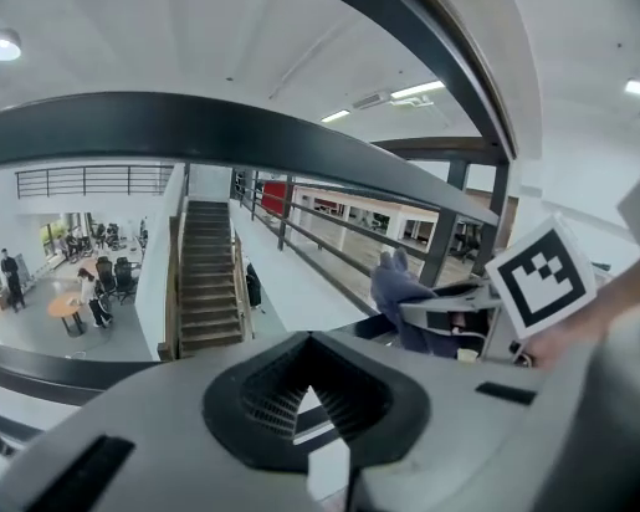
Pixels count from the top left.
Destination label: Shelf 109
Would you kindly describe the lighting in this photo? Bright indoor lighting
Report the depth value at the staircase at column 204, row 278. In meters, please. around 3.8 m
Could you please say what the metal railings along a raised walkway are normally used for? They are normally used to keep people from falling over the edge.
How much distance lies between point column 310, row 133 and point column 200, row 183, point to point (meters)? around 7.8 m
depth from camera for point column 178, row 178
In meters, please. around 3.6 m
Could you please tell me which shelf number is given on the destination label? Shelf 109
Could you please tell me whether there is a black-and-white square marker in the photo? Yes, a black-and-white square marker is visible on the right side.
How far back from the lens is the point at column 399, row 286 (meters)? around 0.2 m
